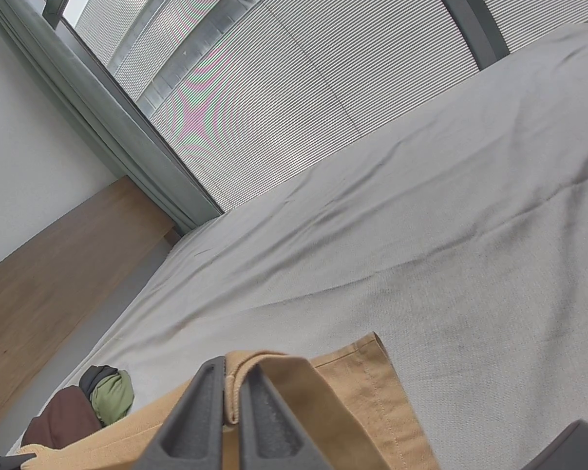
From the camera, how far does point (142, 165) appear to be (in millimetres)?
1041

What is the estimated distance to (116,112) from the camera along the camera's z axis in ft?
2.967

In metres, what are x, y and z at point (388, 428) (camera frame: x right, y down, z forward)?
(0.084, 0.152, 0.174)

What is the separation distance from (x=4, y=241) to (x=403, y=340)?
1.232 m

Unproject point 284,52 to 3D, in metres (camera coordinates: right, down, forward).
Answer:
(-0.003, -0.678, 0.821)

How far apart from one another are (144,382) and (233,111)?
1005 mm

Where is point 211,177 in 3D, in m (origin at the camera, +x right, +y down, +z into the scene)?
(-0.395, -0.286, 1.165)

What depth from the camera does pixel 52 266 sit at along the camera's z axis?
26.67 inches

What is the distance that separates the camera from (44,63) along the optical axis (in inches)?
27.63

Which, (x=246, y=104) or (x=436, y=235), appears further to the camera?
(x=246, y=104)

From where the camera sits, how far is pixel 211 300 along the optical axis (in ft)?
1.712

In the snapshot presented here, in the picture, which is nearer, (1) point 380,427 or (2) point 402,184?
(1) point 380,427

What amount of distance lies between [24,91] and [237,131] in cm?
124.3

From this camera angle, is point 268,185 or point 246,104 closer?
point 246,104

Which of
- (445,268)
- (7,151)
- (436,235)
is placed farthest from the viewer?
(7,151)

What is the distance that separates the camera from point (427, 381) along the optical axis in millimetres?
195

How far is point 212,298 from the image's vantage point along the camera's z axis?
1.717 feet

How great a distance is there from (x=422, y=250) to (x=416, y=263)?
0.023 metres

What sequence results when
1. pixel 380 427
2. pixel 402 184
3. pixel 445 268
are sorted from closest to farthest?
pixel 380 427, pixel 445 268, pixel 402 184

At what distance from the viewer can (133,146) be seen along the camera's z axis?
982mm

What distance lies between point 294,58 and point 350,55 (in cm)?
20.9

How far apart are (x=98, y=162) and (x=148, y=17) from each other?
785 mm

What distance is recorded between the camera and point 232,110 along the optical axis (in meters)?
0.969
